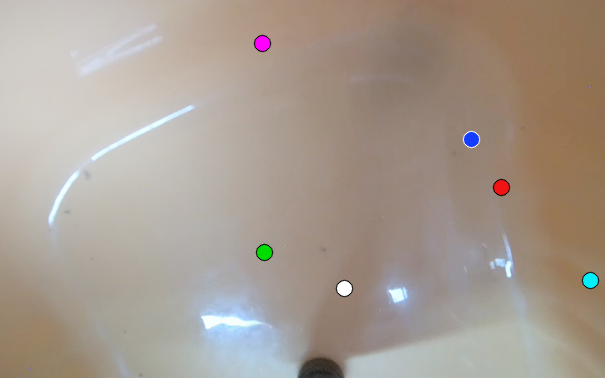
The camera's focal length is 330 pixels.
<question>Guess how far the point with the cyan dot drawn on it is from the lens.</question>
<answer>Roughly 75 mm</answer>
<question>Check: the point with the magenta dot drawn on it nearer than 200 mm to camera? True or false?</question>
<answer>True</answer>
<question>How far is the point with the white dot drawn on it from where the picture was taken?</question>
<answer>Roughly 98 mm</answer>
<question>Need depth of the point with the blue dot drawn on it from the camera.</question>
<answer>Roughly 86 mm</answer>
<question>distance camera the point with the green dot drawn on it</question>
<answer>Roughly 97 mm</answer>
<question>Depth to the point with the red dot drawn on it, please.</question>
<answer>Roughly 88 mm</answer>
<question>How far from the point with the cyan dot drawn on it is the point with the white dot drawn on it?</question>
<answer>Roughly 61 mm</answer>
